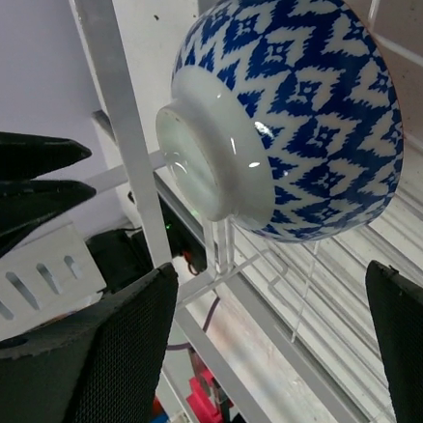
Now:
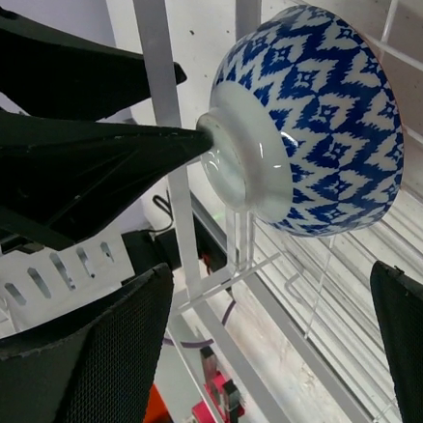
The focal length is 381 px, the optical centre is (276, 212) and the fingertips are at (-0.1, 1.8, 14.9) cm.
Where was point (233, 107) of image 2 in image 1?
[195, 97]
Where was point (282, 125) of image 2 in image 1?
[254, 110]
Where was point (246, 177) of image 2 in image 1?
[219, 179]
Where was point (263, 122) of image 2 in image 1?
[231, 110]
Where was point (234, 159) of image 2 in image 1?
[201, 159]
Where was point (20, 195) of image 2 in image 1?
out of view
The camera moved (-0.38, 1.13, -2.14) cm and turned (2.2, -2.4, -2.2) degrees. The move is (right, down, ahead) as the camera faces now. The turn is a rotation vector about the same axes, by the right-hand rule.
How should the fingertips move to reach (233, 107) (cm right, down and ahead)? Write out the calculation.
Match in image 1: (195, 97)
Lens distortion: small
Without the rotation = (195, 97) rotated by (-2.2, 2.4, 2.2) degrees = (216, 111)
Disparity in x = 216 − 233 = -17 px
Pixels from centre = 216 − 276 = -60 px
Depth = (focal length × move right − pixels from centre × move ahead) / disparity = (381 × (-0.38) − (-60) × (-2.14)) / (-17) = (-144.78 − 128.4) / (-17) = -273.18 / (-17) = 16.1 cm
Right of the camera = (x − centre x) × depth / focal length = (233 − 276) × 16.1 / 381 = -1.8 cm
Down from the camera = (y − centre y) × depth / focal length = (107 − 212) × 16.1 / 381 = -4.4 cm
From the fingertips = (right, down, depth) − fingertips = (-1.8, -4.4, 16.1) − (-0.1, 1.8, 14.9) = (-1.7, -6.2, 1.2) cm
Between the fingers? no
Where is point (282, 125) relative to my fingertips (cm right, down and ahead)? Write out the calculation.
Match in image 1: (254, 110)
Lens distortion: small
Without the rotation = (254, 110) rotated by (-2.2, 2.4, 2.2) degrees = (274, 125)
Disparity in x = 274 − 282 = -8 px, too small to triangulate
Depth ≈ 14.6 cm
Right of the camera = (x − centre x) × depth / focal length = (282 − 276) × 14.6 / 381 = 0.2 cm
Down from the camera = (y − centre y) × depth / focal length = (125 − 212) × 14.6 / 381 = -3.3 cm
From the fingertips = (right, down, depth) − fingertips = (0.2, -3.3, 14.6) − (-0.1, 1.8, 14.9) = (0.3, -5.1, -0.3) cm
Between the fingers? no
